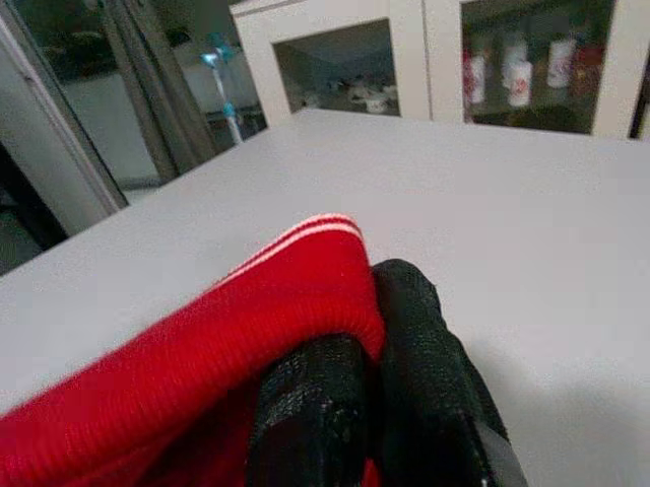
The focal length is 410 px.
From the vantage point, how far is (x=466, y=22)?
0.765 metres

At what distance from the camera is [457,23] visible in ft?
2.484

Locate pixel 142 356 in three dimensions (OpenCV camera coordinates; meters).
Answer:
(-0.027, 0.018, 0.061)

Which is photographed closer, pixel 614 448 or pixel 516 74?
pixel 614 448

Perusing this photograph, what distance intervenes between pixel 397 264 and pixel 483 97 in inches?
34.98

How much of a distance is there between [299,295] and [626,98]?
968 millimetres

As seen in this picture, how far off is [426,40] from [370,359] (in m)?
0.838

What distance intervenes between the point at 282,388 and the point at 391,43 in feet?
2.793

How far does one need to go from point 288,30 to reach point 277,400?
2.913ft

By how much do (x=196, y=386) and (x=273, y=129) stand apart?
724 mm

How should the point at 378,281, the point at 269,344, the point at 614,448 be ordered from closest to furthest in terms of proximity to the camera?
the point at 269,344 → the point at 378,281 → the point at 614,448

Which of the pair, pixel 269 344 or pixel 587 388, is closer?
pixel 269 344

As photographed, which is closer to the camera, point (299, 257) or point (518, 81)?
point (299, 257)

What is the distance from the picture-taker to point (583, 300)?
0.279m

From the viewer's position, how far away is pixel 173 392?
58 millimetres

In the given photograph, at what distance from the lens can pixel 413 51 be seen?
0.793 metres

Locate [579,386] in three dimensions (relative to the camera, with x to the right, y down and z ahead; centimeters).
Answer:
(14.6, 8.4, 23.1)

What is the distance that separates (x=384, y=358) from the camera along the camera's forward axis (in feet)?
0.218

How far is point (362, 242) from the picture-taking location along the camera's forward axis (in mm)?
89

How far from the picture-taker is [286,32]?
0.826 meters

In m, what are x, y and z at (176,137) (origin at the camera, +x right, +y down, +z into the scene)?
(-0.457, -0.316, 1.273)

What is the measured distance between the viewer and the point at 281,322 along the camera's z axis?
0.060 m

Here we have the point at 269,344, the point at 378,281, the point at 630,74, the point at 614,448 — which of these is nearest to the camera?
the point at 269,344
